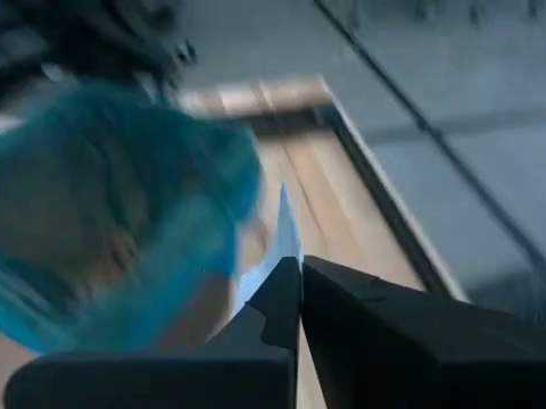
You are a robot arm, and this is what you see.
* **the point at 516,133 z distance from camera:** 205.0 cm.
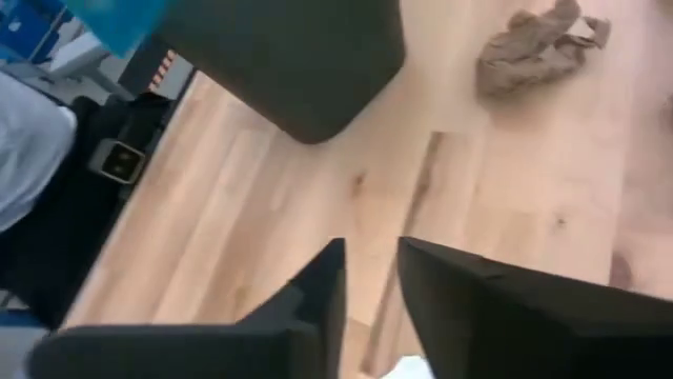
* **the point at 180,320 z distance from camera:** 32.6 cm.
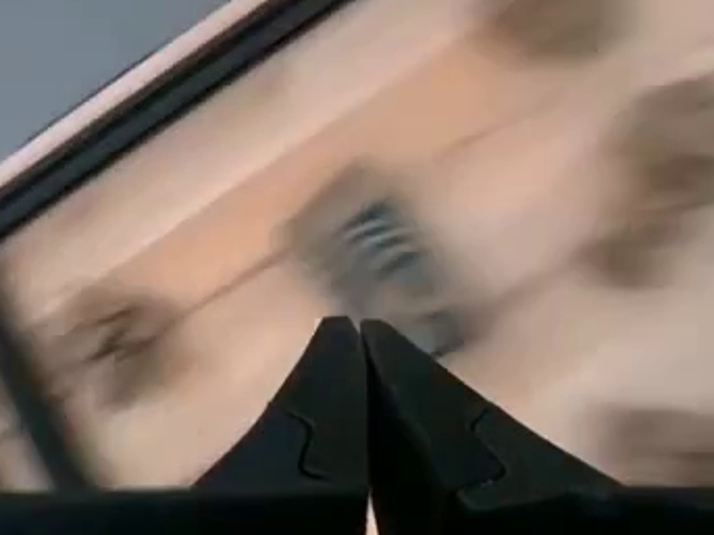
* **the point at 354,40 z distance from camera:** 37.3 cm.
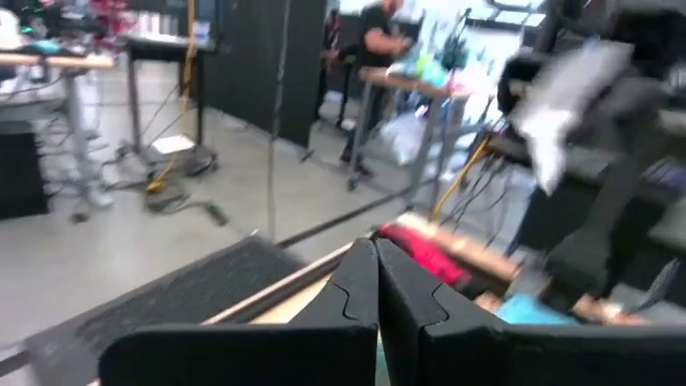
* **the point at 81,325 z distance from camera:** 69.7 cm.
